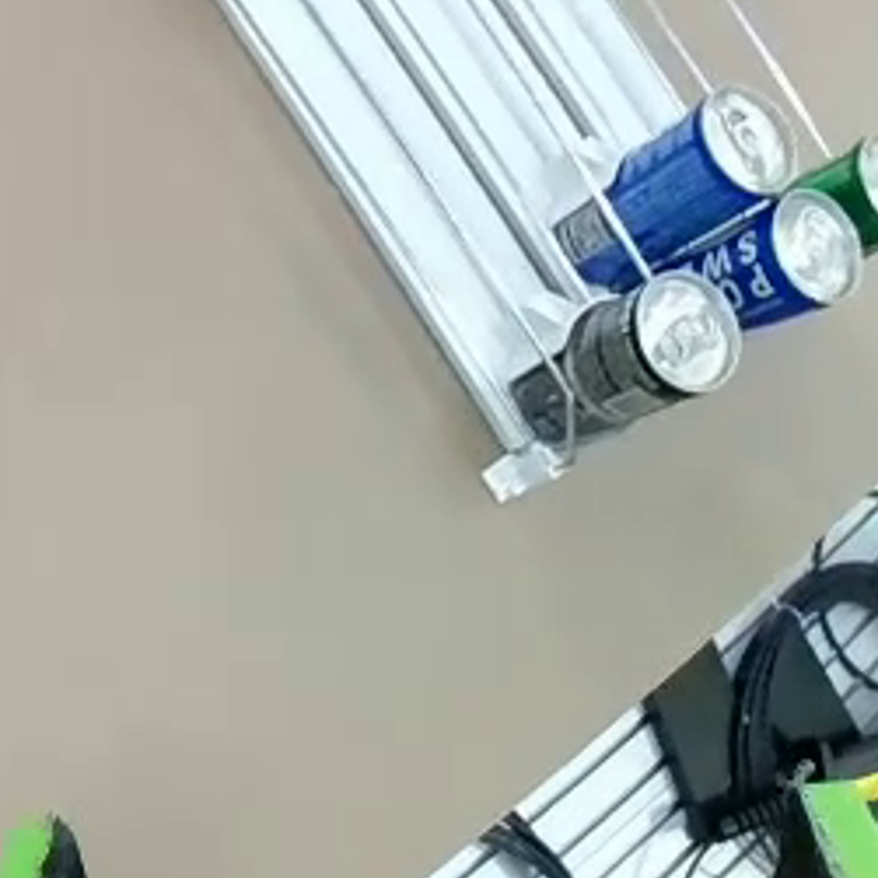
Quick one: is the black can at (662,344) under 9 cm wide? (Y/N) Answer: Y
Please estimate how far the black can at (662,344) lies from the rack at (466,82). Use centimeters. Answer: 20.7 cm
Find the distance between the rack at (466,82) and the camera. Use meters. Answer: 0.628 m
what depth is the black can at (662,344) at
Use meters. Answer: 0.501 m
